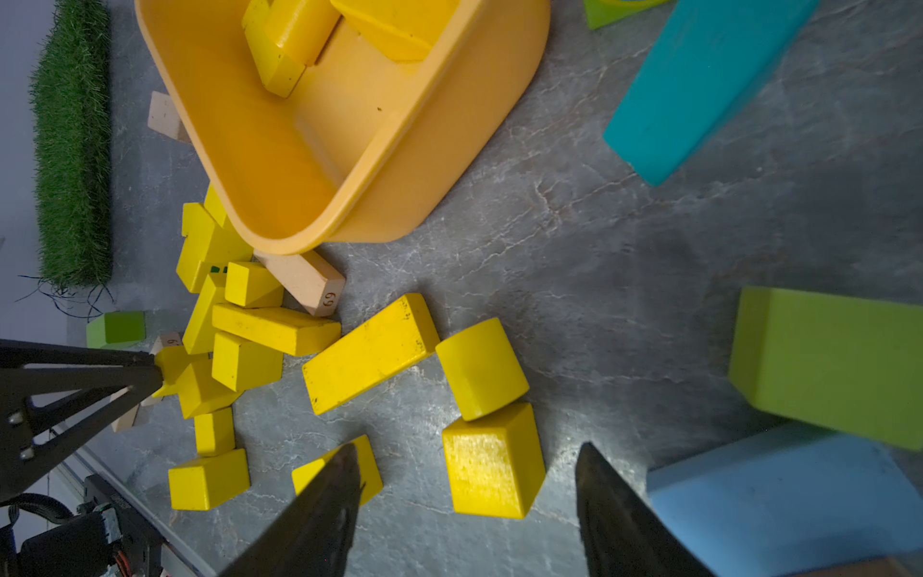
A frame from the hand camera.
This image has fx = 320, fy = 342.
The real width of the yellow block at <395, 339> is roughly 30 millimetres.
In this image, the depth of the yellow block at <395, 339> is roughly 160 millimetres.
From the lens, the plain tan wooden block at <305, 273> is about 194 millimetres away.
